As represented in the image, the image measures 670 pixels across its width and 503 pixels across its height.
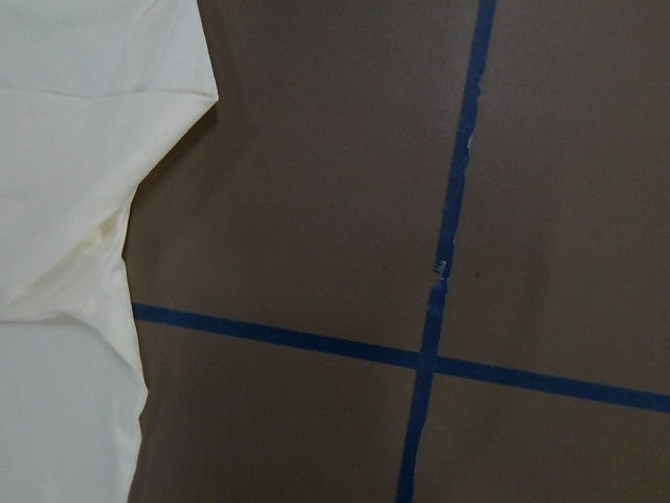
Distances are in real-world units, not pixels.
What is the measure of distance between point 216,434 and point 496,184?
0.229 meters

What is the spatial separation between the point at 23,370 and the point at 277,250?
7.06 inches

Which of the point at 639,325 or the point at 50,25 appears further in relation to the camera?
the point at 50,25

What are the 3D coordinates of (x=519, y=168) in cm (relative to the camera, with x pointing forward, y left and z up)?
(29.3, -11.1, 4.9)

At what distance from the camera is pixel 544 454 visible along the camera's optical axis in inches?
11.11

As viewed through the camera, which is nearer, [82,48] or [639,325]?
[639,325]

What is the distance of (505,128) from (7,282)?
32.9cm

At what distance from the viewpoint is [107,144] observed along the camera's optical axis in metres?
0.309

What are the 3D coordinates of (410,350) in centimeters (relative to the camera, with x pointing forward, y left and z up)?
(29.1, -4.5, -6.0)

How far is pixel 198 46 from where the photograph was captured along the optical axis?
31.2 cm

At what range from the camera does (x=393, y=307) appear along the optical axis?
294 mm

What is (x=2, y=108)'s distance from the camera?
0.323 metres

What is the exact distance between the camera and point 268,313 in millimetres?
299

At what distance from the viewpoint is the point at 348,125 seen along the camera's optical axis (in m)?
0.303

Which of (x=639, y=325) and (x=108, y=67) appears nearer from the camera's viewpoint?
(x=639, y=325)

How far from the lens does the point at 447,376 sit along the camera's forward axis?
28.9 cm

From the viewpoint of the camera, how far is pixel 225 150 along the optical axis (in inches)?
12.15

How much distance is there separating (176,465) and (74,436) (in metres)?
0.067

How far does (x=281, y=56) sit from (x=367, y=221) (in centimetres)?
12.0

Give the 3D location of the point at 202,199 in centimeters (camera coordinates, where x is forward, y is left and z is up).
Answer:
(30.8, 8.5, 3.2)

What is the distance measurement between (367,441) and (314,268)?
108 millimetres
